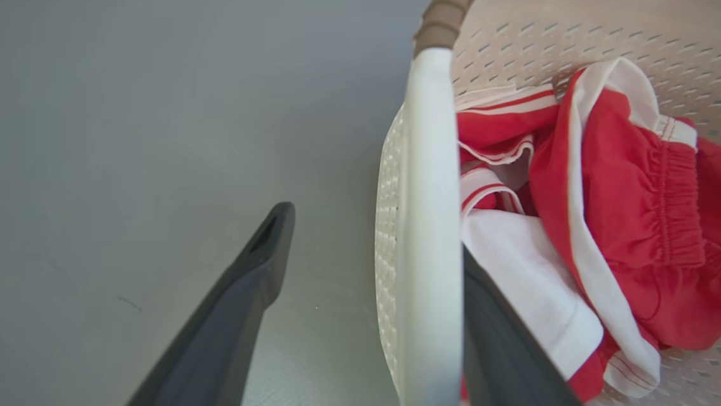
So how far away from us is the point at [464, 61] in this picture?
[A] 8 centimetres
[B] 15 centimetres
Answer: B
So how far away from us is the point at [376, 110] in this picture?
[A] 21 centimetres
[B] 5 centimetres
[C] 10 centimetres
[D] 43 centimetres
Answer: A
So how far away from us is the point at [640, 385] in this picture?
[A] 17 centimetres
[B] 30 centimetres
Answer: A
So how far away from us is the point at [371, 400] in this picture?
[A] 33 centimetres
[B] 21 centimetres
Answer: B
